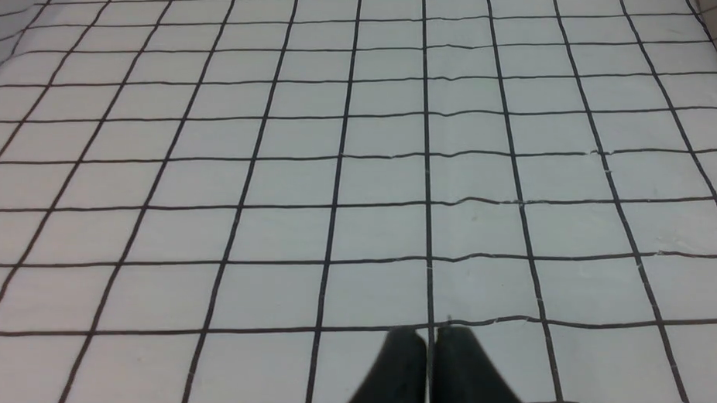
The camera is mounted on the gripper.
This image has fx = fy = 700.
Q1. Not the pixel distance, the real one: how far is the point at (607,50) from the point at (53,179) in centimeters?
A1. 32 cm

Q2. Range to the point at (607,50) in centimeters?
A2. 43 cm

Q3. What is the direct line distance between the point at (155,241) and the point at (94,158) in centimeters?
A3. 8 cm

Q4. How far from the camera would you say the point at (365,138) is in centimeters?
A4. 37 cm

